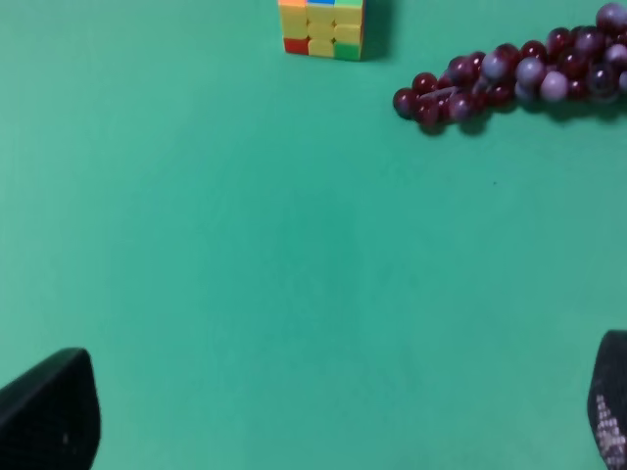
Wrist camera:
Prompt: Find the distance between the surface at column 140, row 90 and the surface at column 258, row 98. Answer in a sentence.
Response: The surface at column 140, row 90 and the surface at column 258, row 98 are 8.4 centimeters apart.

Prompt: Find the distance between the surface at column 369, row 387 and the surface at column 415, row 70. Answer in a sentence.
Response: The surface at column 369, row 387 and the surface at column 415, row 70 are 22.5 centimeters apart.

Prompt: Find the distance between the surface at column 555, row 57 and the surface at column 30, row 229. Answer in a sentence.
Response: The surface at column 555, row 57 and the surface at column 30, row 229 are 36.5 centimeters apart.

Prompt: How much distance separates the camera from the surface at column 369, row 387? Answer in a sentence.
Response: The estimated depth of the surface at column 369, row 387 from the camera is 35.9 centimeters.

